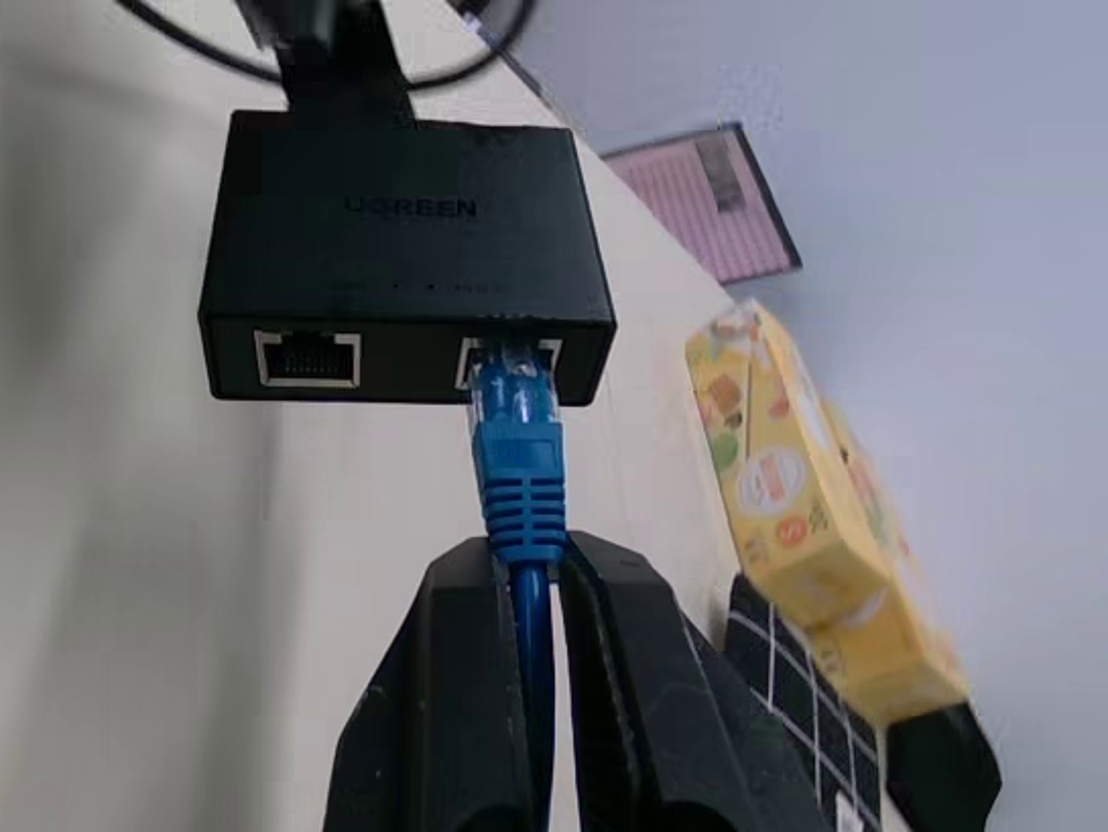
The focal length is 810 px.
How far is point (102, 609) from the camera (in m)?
0.17
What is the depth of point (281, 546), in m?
0.22
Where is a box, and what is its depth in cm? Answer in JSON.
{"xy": [808, 548], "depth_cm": 42.7}
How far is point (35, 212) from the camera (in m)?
0.21
